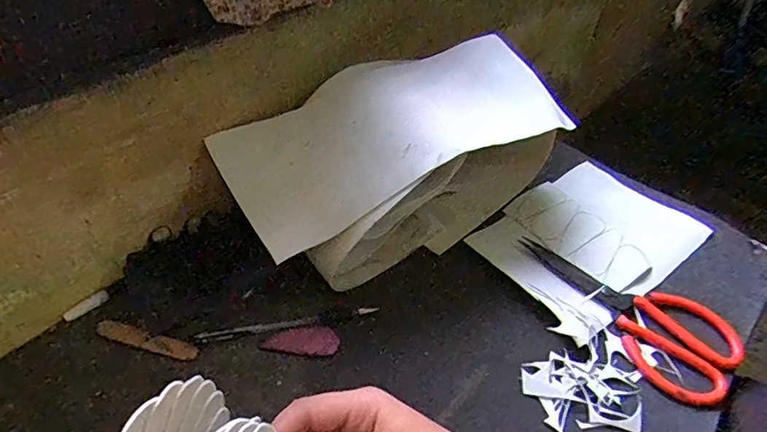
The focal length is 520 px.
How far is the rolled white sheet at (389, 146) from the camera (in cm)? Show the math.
Edges: (255, 231), (547, 85)
True size across the line of sight ≈ 33.5 cm
Size in the image = √((547 − 255)² + (231 − 85)²) = 326 px
Depth = focal length × true size ÷ size in the image = 520 × 33.5 ÷ 326 = 53.4 cm
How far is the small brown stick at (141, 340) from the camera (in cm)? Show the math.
Edges: (96, 325), (198, 356)
True size across the line of sight ≈ 8.9 cm
Size in the image = √((198 − 96)² + (356 − 325)²) = 107 px
Depth = focal length × true size ÷ size in the image = 520 × 8.9 ÷ 107 = 43.3 cm
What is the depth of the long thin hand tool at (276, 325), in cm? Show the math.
Edges: (194, 339), (380, 309)
True size across the line of sight ≈ 16.4 cm
Size in the image = √((380 − 194)² + (339 − 309)²) = 188 px
Depth = focal length × true size ÷ size in the image = 520 × 16.4 ÷ 188 = 45.4 cm
